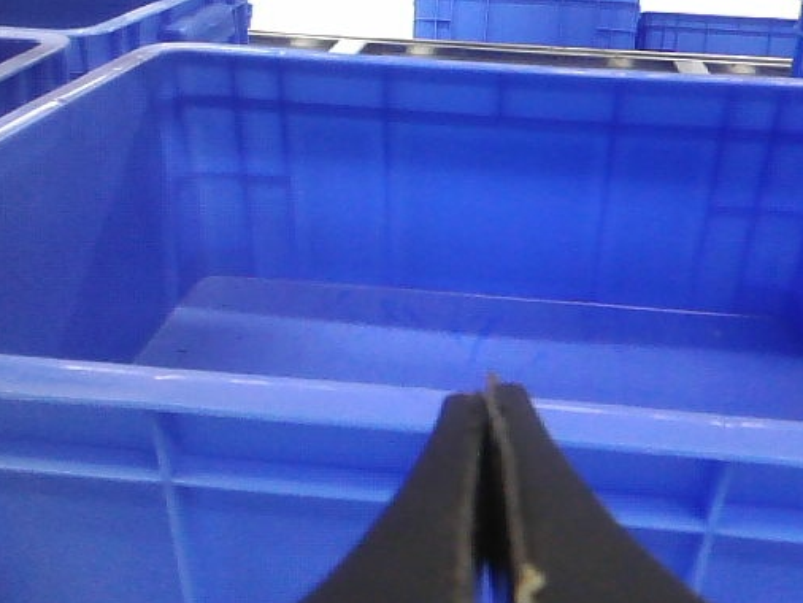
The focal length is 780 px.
Still short of the supply bin located at (16, 65) after the jaws advance 18 centimetres straight ahead? yep
What lateral correction lines the TCP up with the supply bin located at (16, 65)? [cm] Round it. Around 25 centimetres left.
